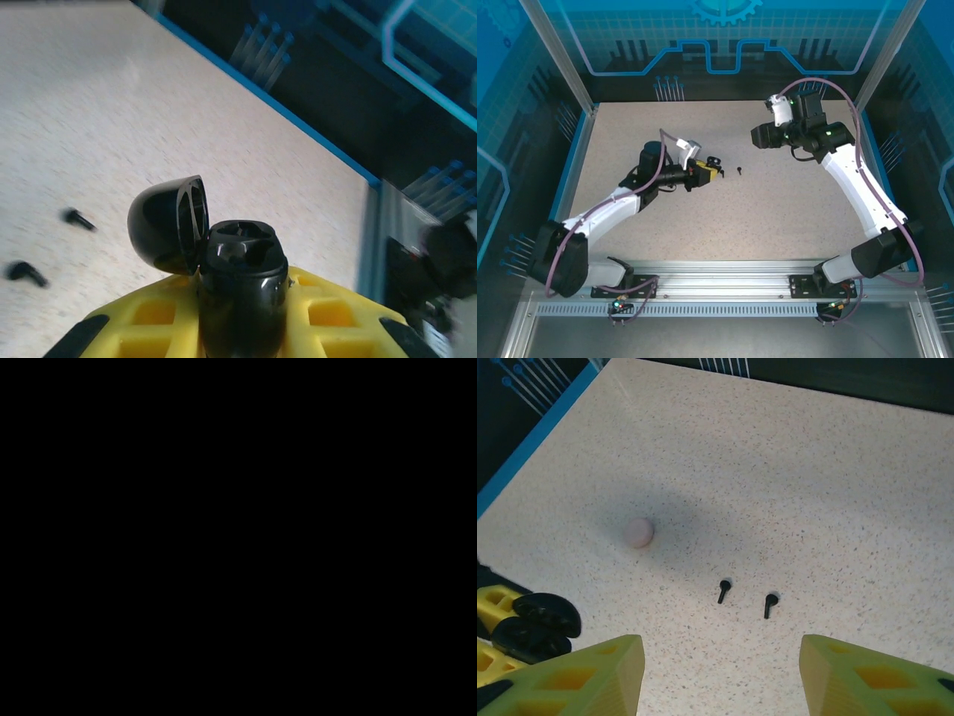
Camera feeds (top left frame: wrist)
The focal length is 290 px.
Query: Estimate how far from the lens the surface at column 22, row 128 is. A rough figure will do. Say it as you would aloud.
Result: thirteen inches
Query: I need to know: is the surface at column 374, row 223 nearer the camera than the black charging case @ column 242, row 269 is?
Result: no
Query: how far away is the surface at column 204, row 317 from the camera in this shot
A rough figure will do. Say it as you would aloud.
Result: three inches
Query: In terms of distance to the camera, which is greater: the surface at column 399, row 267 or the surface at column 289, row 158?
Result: the surface at column 289, row 158
